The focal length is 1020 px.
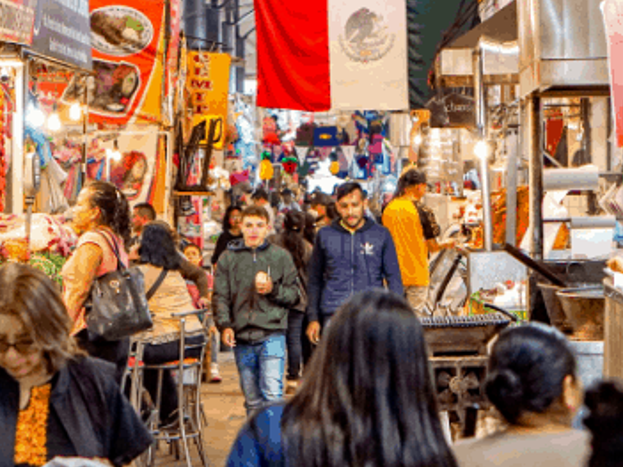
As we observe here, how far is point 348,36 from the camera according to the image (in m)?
11.8

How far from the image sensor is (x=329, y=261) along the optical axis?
7169mm

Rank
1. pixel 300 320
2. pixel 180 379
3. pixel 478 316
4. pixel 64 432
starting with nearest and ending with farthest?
pixel 64 432 < pixel 478 316 < pixel 180 379 < pixel 300 320

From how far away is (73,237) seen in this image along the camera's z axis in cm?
742

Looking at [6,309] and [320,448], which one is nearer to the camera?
[320,448]

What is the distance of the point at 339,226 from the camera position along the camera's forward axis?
7.22 meters

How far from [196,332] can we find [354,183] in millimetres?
1615

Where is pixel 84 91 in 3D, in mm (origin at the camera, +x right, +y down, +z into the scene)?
(-2207, -1383, 10061)

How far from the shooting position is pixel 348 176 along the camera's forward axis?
119 feet

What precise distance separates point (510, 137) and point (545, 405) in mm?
9333

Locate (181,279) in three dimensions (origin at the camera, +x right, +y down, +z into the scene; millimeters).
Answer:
(-940, 335, 7523)

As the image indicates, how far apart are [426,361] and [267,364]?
490 cm

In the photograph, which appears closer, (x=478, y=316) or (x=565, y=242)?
(x=478, y=316)

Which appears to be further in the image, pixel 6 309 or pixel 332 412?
pixel 6 309

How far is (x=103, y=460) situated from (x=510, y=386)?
1.19 metres

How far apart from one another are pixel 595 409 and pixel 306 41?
35.3ft

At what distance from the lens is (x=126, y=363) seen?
6508 millimetres

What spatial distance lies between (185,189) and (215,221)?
8.73 metres

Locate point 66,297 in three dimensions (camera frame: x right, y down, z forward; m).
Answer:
(-1.46, 0.38, 6.20)

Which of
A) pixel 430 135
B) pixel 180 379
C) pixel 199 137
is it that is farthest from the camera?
pixel 430 135

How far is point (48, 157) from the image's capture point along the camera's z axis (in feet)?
30.9

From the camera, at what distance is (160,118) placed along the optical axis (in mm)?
11602

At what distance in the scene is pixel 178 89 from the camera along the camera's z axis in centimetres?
1347
